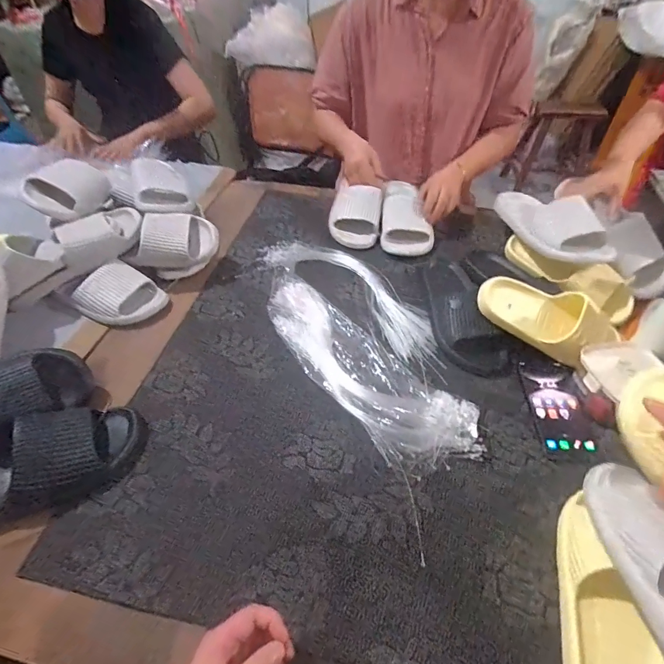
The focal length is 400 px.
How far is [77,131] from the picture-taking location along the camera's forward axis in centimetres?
109.1

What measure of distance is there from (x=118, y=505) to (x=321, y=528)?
25.2 centimetres

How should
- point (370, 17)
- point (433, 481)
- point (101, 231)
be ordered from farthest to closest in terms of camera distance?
point (370, 17) → point (101, 231) → point (433, 481)

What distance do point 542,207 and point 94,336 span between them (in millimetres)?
868

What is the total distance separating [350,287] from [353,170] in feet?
0.974

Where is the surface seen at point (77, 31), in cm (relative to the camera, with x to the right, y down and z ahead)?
(-73.8, -87.0, 115.0)

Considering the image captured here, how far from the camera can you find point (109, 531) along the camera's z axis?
47.1 centimetres

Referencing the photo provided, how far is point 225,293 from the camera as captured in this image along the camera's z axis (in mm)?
753

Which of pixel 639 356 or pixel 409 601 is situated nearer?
pixel 409 601

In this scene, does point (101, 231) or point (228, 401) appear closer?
point (228, 401)

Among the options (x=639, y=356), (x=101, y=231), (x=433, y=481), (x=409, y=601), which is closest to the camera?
(x=409, y=601)

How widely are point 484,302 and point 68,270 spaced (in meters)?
0.710

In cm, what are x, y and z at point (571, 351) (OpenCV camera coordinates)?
(36.5, 3.0, 60.5)

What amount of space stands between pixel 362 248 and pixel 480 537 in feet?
1.875

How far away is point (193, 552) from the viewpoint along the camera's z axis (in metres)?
0.457

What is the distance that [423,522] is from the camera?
48.1 centimetres

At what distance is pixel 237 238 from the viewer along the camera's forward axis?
86.5cm

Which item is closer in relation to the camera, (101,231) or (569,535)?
(569,535)

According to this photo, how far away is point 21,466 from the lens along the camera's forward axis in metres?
0.490

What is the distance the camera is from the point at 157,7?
6.499 feet

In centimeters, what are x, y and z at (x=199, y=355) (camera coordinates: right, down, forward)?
(-21.7, 3.9, 64.9)

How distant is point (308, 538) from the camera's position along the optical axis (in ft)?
1.541

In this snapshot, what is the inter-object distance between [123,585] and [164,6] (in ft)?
8.502
